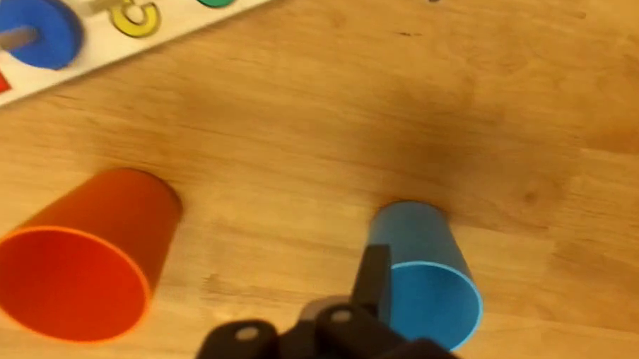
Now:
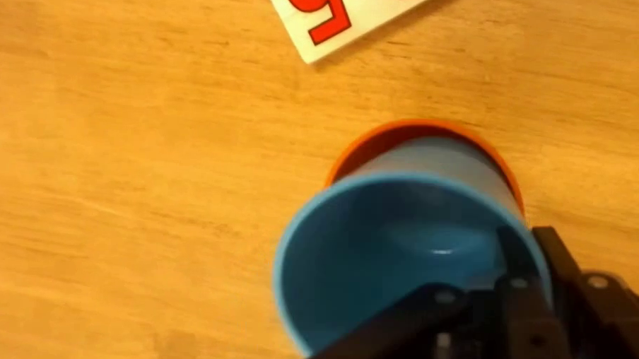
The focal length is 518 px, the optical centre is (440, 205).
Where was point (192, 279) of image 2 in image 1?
out of view
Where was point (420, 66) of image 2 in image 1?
[93, 117]
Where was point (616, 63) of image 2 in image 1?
[263, 127]
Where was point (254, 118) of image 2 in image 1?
out of view
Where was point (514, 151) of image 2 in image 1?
[191, 185]
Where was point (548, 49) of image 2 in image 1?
[205, 112]
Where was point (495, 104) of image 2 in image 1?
[167, 150]
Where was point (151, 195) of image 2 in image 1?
out of view
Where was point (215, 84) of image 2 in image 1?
out of view
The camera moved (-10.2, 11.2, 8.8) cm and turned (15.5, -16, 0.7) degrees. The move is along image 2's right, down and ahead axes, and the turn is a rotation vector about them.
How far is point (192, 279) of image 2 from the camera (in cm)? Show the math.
In image 1: out of view, so can't triangulate
Depth by eye ~ 32.3 cm
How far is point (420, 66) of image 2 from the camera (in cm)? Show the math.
In image 1: (93, 117)
Lens distortion: small
Corrected for the turn = (93, 117) rotated by (-15.5, 16, -0.7) degrees = (275, 264)
Shift in y = 264 - 66 = 198 px
Pixels from centre = 264 - 205 = 59 px
Depth = (focal length * move down - pixels from centre * move ahead) / shift = (518 * 11.2 - 59 * 8.8) / 198 = (5801.6 - 519.2) / 198 = 5282.4 / 198 = 26.7 cm
